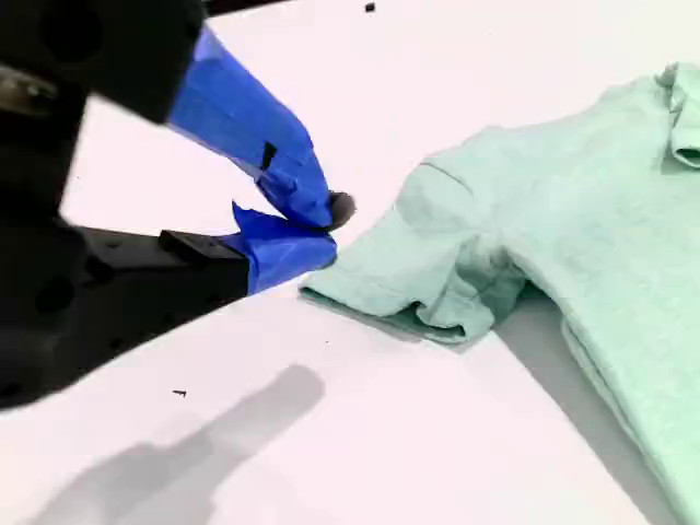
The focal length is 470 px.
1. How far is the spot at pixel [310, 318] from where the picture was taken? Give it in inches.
7.4 inches
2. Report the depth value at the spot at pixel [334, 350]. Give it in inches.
6.8 inches
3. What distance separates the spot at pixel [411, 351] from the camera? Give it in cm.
16.6 centimetres
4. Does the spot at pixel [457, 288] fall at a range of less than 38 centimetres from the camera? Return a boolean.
true
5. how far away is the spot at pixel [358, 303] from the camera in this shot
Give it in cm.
18.5 centimetres
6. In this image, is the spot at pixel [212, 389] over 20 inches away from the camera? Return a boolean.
false
